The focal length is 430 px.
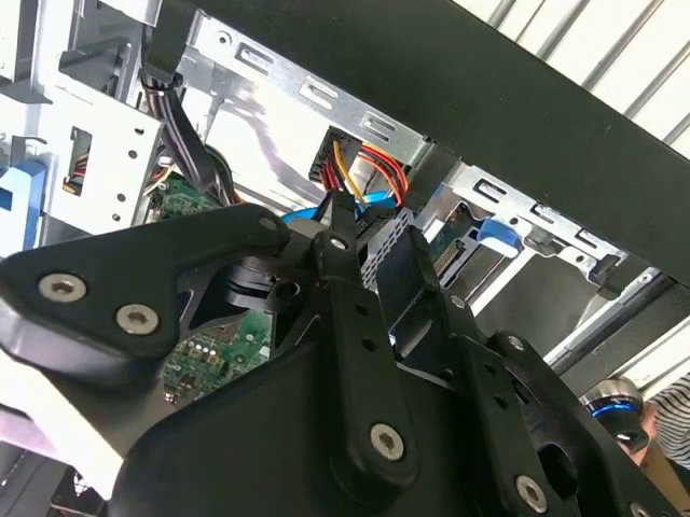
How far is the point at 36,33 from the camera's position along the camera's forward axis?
13.8 cm

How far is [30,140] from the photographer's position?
0.157m

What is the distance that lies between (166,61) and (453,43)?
0.088 meters

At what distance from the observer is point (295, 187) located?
339 mm

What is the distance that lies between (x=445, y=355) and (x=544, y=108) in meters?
0.085

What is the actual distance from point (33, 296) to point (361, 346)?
0.053m

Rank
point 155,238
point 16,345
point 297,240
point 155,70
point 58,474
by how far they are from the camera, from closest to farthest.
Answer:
point 16,345 → point 155,238 → point 297,240 → point 155,70 → point 58,474

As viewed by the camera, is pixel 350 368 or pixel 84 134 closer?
pixel 350 368

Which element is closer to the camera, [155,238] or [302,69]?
[155,238]

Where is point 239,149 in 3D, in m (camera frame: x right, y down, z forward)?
(-0.078, -0.082, 0.325)

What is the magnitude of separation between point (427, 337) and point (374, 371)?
0.043 metres

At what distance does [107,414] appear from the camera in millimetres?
62

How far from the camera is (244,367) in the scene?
1.420ft

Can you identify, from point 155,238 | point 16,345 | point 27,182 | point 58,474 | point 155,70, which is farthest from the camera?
point 58,474

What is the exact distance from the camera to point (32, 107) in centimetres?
14.7

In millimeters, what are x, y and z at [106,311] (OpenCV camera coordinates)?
(-37, 9, 66)

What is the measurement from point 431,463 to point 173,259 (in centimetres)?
6.0

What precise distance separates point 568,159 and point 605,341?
3.54 inches

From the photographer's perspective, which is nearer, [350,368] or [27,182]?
[350,368]

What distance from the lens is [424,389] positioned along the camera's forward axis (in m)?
0.087

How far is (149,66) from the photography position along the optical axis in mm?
134

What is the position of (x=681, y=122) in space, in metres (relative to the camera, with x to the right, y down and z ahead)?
(0.245, -0.097, 0.306)

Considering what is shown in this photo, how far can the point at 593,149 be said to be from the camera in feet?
0.454
